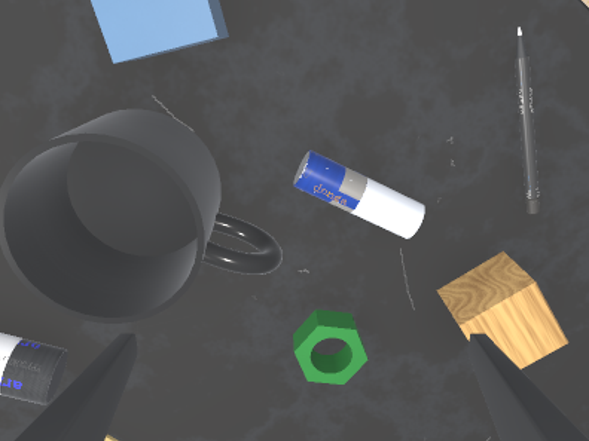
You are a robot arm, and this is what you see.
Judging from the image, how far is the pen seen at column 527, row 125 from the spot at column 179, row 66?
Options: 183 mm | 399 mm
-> 183 mm
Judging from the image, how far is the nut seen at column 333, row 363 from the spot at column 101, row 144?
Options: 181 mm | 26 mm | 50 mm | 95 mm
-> 181 mm
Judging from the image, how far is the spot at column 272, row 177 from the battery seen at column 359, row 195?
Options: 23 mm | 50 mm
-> 50 mm
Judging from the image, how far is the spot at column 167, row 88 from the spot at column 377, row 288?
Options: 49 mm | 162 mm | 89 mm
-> 162 mm
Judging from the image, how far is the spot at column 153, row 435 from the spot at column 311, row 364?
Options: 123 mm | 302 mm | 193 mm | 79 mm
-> 123 mm
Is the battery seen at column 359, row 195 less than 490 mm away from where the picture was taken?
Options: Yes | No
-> Yes
